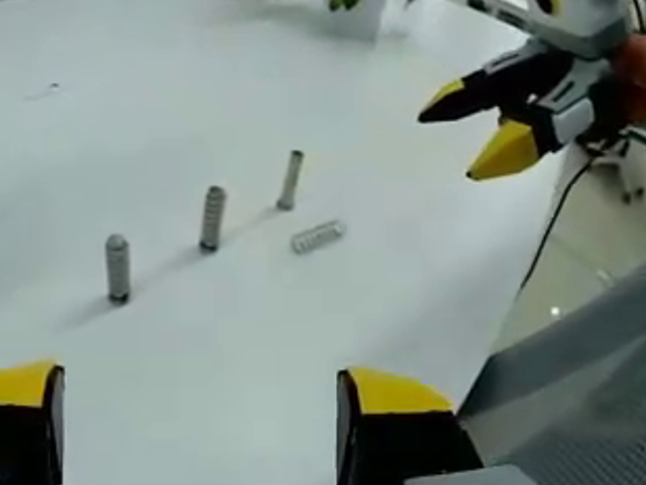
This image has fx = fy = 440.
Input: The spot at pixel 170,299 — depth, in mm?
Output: 302mm.
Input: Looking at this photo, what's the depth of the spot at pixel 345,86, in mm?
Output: 669mm.
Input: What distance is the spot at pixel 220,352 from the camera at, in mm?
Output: 284mm.
